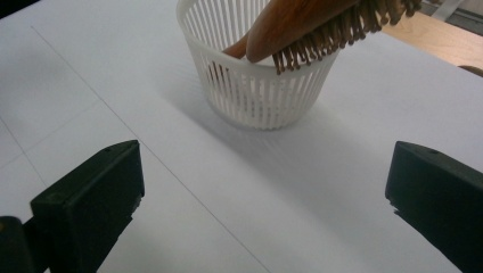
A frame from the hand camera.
Which one is closer up, the bristles at 318,39 or pixel 284,100?
(A) pixel 284,100
(B) the bristles at 318,39
B
Which one is closer up, pixel 22,31 or pixel 252,240?
(A) pixel 252,240
(B) pixel 22,31
A
Which one is closer up, the basket at 256,97 or pixel 372,80?
(A) pixel 372,80
(B) the basket at 256,97
B
Which one is closer up, pixel 48,24 or pixel 190,239?
(A) pixel 48,24
(B) pixel 190,239
B
At what distance from the camera does pixel 277,182 appear?
(A) 5.1 inches
(B) 8.8 inches
(C) 3.0 inches
B
Between the basket at 256,97 and the bristles at 318,39, how far is it?
(A) 6.4 inches
(B) 13.4 inches
(C) 3.1 inches
(D) 28.0 inches
C
How far do you reckon pixel 277,182 is from pixel 252,240?
(A) 4.5 inches
(B) 6.4 inches
(C) 3.1 inches
(D) 2.1 inches
D
Checking: how far is pixel 48,24 from pixel 190,239?
(A) 14.7 inches
(B) 3.3 inches
(C) 31.1 inches
(D) 7.0 inches
A
